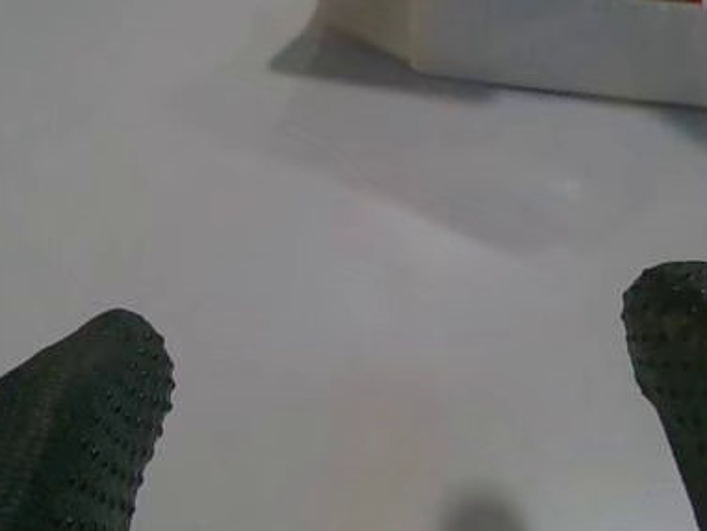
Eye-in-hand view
Guess how far the spot at pixel 214,255 is from the lens.
About 17.9 centimetres from the camera.
Guess how far the spot at pixel 290,65 is from the lens.
About 23.4 centimetres from the camera.
Guess how far the spot at pixel 559,88 is from the lens.
About 22.4 centimetres from the camera.
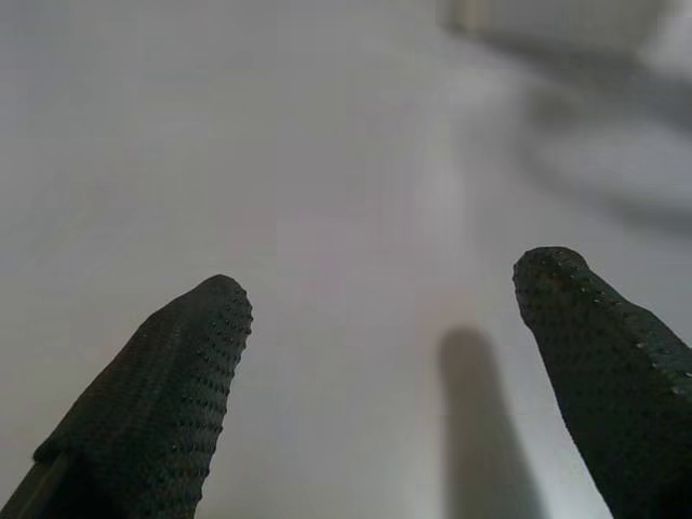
Guess how far the spot at pixel 566,372 is from the lens.
About 7.9 centimetres from the camera.
Guess how far the spot at pixel 305,483 is from the lens.
About 9.8 centimetres from the camera.
Guess how far the spot at pixel 421,465 is from the lens.
About 10.5 centimetres from the camera.
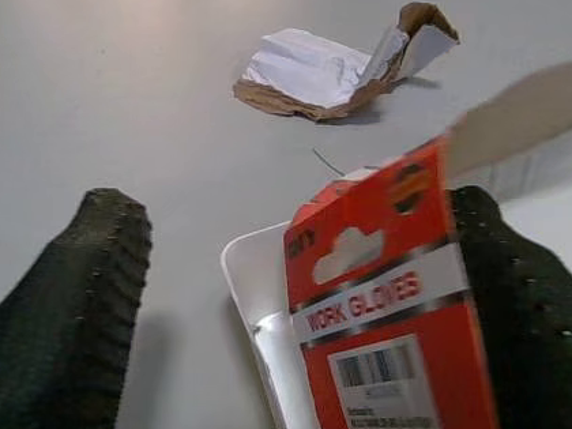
Guess how far the spot at pixel 151,78 is from the lens.
About 24.7 centimetres from the camera.
Guess how far the spot at pixel 34,116 is from the lens.
About 23.3 centimetres from the camera.
Guess how far the spot at pixel 233,392 is from the lens.
About 12.6 centimetres from the camera.
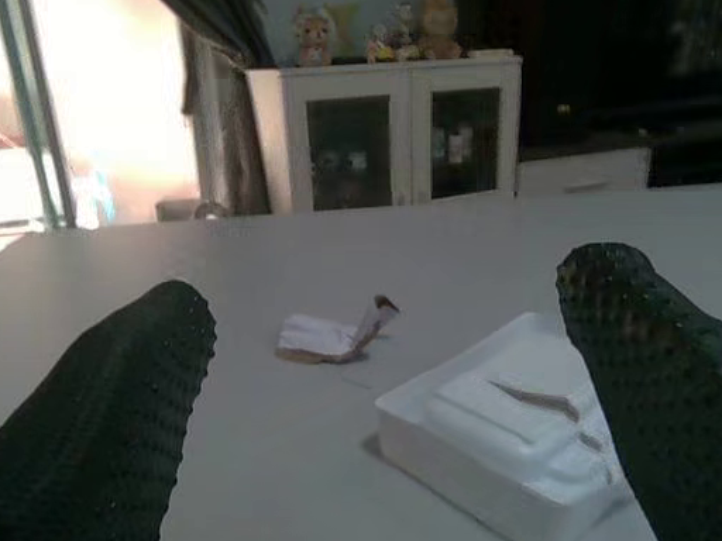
Guess how far the spot at pixel 117,407 is from the lens.
About 6.6 centimetres from the camera.
Guess how far the spot at pixel 557,388 is from the lens.
About 30.7 centimetres from the camera.
Guess how far the spot at pixel 401,330 is from the lens.
About 43.5 centimetres from the camera.
